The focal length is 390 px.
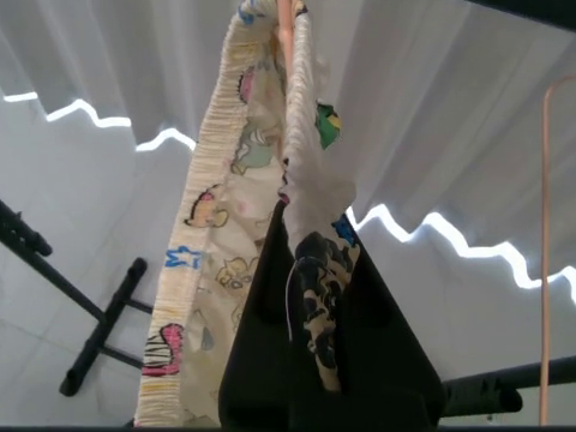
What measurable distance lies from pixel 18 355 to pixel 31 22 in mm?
948

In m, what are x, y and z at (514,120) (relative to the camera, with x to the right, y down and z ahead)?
(0.496, -0.209, 0.863)

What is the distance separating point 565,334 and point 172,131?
1.460 metres

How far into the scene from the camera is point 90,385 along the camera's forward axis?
103.4cm

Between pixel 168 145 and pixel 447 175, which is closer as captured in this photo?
pixel 447 175

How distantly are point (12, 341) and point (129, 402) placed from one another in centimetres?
38.2

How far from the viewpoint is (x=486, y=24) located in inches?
27.40

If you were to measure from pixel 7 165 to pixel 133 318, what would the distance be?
0.704m

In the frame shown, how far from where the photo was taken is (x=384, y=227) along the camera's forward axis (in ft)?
4.375

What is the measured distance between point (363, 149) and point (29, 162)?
111.0 centimetres

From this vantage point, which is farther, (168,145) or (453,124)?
(168,145)

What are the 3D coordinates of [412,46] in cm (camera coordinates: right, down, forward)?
(24.9, -34.1, 78.4)

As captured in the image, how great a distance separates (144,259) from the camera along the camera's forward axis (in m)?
1.204

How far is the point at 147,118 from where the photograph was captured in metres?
1.279

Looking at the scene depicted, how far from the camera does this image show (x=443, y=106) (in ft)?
2.937

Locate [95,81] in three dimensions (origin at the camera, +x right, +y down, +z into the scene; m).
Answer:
(-0.625, -0.438, 1.231)

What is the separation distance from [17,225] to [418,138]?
0.905 metres

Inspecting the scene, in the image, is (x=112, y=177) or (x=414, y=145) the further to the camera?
(x=112, y=177)

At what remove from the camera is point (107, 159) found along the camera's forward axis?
4.345 feet

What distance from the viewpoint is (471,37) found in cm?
72.3

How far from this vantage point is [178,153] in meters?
1.364
